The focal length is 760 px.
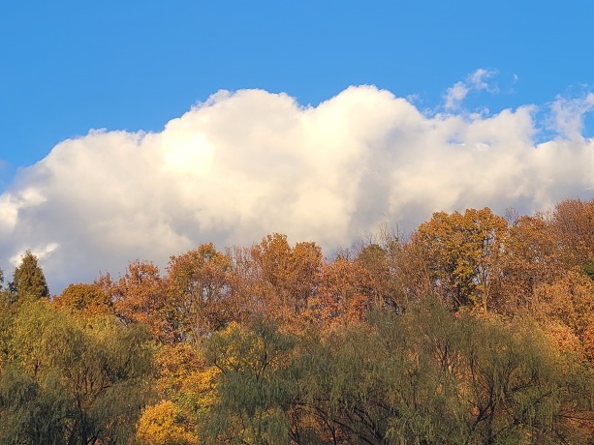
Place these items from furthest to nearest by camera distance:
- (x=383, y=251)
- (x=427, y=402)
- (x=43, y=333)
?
(x=383, y=251) → (x=43, y=333) → (x=427, y=402)

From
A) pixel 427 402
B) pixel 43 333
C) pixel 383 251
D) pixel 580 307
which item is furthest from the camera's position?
pixel 383 251

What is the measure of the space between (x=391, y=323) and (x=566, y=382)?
5.60 m

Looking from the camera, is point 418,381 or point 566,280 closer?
point 418,381

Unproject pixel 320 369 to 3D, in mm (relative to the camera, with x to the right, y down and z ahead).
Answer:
(757, 4618, 24618)

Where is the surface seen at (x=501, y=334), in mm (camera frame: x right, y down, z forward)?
(6348, 3450, 23820)

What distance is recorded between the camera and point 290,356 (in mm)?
26240

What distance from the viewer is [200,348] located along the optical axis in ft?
90.4

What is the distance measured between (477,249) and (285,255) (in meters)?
13.8

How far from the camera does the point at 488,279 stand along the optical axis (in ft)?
155

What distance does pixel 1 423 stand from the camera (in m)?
25.1

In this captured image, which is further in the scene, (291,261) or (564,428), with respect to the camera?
(291,261)

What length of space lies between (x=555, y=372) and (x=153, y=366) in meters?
14.2

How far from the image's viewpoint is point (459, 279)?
48231 millimetres

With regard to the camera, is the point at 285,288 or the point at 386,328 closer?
the point at 386,328

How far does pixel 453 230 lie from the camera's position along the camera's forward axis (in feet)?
162

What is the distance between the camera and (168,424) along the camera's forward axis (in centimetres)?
3602

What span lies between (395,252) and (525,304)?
418 inches

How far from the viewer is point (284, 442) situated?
24090 mm

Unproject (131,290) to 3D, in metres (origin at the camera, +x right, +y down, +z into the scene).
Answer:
(-11.78, 4.82, 55.52)

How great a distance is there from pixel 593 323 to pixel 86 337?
2092 cm

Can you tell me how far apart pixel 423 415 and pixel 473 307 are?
21.2 m

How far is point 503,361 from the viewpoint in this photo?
77.0 ft
